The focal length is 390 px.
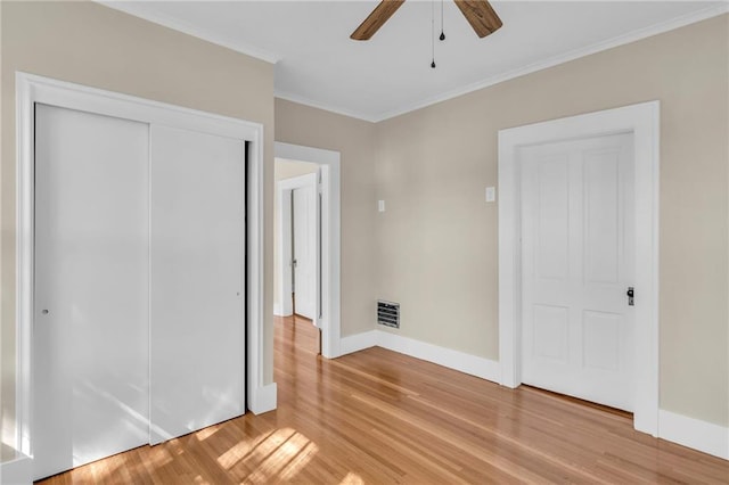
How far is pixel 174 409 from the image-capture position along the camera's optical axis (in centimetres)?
261

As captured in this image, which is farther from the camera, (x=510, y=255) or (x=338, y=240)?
(x=338, y=240)

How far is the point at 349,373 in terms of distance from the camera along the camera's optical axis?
3801mm

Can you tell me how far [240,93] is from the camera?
113 inches

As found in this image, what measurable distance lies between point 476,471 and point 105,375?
2298 millimetres

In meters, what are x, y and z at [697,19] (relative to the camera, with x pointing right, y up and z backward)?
(2.13, 1.42, -2.47)

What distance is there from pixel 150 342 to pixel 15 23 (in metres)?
1.91

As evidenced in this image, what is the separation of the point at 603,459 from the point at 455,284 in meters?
1.87

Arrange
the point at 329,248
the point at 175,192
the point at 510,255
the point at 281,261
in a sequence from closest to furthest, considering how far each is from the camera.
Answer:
the point at 175,192, the point at 510,255, the point at 329,248, the point at 281,261

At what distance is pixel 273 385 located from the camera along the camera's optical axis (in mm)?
3051

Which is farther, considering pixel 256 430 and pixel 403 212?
pixel 403 212

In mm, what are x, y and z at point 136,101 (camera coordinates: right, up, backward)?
(-1424, 877, -2412)

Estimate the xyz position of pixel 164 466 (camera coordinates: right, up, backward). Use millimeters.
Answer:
(-1189, -1331, -2301)

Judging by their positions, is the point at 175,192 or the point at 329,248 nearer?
the point at 175,192

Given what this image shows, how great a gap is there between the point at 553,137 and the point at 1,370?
3.89 meters

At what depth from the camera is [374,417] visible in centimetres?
292

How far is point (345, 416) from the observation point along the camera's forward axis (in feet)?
9.62

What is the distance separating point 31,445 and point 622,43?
446cm

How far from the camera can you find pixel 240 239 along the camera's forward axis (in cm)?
292

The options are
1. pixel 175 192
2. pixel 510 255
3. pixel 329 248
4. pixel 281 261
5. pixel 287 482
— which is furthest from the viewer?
pixel 281 261

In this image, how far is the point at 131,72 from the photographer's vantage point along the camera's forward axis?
240 centimetres

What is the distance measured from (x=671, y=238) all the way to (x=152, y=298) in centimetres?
344

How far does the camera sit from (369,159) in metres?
4.66
